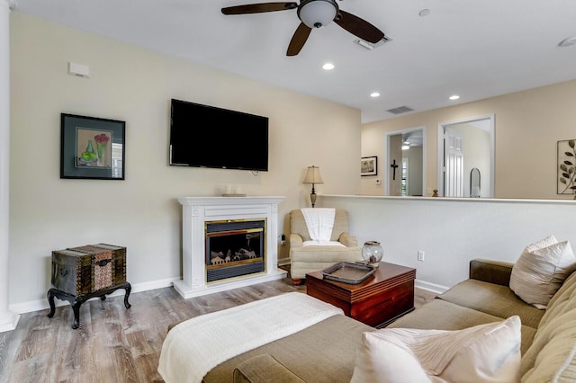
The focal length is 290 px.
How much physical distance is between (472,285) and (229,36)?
318cm

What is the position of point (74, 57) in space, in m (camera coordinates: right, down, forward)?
(-2.13, -1.34, 2.90)

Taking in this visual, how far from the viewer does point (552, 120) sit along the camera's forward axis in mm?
4301

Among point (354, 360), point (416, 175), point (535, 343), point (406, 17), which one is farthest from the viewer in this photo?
point (416, 175)

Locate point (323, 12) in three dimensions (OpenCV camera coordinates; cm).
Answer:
(24, -120, 194)

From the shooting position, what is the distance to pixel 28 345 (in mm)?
2129

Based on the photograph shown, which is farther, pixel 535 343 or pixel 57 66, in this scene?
pixel 57 66

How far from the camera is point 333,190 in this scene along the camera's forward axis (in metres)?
5.25

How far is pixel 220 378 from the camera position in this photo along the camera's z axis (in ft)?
3.63

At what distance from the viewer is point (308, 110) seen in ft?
15.9

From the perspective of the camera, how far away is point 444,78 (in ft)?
13.5

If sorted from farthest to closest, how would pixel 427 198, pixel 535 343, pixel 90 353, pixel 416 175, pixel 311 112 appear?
pixel 416 175 → pixel 311 112 → pixel 427 198 → pixel 90 353 → pixel 535 343

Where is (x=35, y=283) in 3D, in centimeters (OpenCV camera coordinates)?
(-237, 86, 273)

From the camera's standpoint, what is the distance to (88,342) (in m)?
2.18

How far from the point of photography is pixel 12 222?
263 centimetres

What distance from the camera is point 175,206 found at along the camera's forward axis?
3498 mm

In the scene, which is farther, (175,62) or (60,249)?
(175,62)

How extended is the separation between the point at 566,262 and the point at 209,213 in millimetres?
3021

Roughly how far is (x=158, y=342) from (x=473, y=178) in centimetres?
720

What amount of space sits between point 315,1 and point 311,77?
88.3 inches

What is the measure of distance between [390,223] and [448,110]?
9.90ft

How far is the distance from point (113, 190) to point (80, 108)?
872 mm
